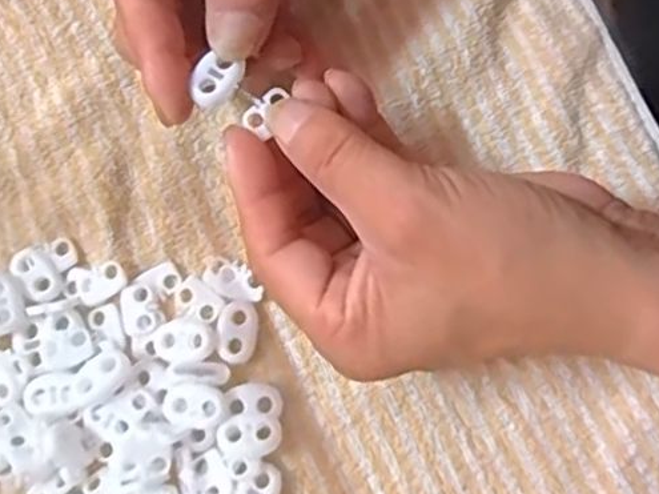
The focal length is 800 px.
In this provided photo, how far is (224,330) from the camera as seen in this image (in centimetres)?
30.2

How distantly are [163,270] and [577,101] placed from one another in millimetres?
175

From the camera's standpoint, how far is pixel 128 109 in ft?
1.049

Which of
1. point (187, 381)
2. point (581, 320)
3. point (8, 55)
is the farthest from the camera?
point (8, 55)

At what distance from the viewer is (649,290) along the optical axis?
221mm

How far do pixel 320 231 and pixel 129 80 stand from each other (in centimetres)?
10.6

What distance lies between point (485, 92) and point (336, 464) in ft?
0.498

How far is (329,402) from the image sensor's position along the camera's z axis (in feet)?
0.984

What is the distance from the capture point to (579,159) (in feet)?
1.006

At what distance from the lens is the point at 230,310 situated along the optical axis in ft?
0.995

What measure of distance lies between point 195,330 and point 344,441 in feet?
0.221

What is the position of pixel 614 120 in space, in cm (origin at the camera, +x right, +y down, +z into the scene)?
(11.2, -5.0, 30.7)

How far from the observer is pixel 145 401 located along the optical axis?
0.296 m

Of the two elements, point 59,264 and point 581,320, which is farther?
point 59,264

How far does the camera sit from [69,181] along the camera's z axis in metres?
0.315

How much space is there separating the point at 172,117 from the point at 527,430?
168 millimetres

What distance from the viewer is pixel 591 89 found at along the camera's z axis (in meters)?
0.310

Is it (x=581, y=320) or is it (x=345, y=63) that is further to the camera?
(x=345, y=63)

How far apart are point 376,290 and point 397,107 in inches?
3.83

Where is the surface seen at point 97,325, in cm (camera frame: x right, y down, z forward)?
(-8.6, 2.8, 30.7)

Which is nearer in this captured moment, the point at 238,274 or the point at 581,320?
the point at 581,320

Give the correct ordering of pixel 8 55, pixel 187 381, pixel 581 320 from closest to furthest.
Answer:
pixel 581 320 < pixel 187 381 < pixel 8 55

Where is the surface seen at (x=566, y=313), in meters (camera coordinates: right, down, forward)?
(0.067, 0.018, 0.226)
